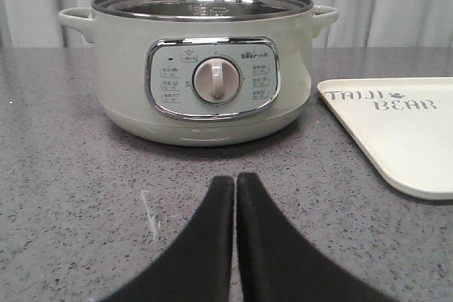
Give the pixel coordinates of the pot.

(202, 77)

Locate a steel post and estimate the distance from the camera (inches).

no steel post visible

